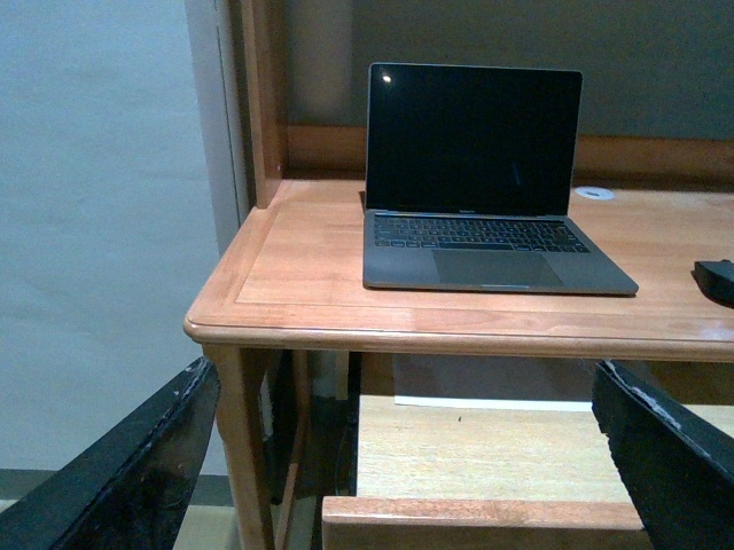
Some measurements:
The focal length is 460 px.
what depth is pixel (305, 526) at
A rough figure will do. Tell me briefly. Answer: Looks like 92 cm.
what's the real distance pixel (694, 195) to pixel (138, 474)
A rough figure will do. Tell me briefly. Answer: About 89 cm apart.
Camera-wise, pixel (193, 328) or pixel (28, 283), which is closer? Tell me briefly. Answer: Pixel (193, 328), by the look of it.
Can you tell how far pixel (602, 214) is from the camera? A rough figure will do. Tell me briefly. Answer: 66 cm from the camera.
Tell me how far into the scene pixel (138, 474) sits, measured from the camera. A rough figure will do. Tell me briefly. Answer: 7 cm.
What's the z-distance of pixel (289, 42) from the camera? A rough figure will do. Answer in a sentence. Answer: It's roughly 75 cm from the lens.
